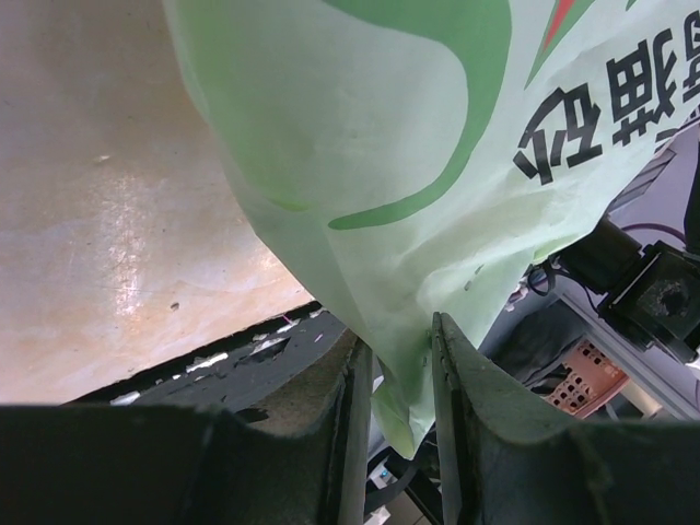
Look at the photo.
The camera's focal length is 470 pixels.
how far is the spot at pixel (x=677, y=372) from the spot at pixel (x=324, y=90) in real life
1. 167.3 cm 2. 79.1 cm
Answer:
2
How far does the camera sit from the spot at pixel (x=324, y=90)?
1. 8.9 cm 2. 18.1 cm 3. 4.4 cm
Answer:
1
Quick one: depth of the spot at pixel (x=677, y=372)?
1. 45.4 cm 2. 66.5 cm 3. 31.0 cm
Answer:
2
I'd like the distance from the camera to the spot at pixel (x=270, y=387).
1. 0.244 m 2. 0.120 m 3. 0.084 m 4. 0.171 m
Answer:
1
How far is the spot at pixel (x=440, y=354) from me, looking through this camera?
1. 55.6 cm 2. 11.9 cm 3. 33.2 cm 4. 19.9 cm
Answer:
2
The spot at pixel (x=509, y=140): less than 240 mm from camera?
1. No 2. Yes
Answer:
2
